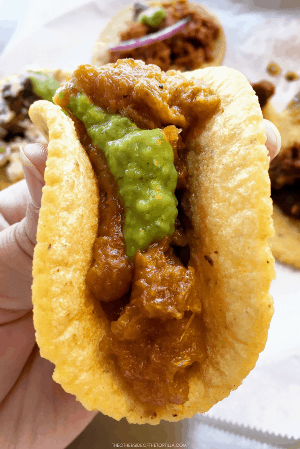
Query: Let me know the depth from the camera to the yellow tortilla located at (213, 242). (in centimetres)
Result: 11.0 centimetres
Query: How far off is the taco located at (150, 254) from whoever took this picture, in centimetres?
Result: 11.0 centimetres
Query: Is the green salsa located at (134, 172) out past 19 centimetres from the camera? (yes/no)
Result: no
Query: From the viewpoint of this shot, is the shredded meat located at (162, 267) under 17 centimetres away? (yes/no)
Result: yes
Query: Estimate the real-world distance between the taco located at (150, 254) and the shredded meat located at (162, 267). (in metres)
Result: 0.005 metres
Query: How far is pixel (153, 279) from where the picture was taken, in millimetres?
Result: 107 millimetres
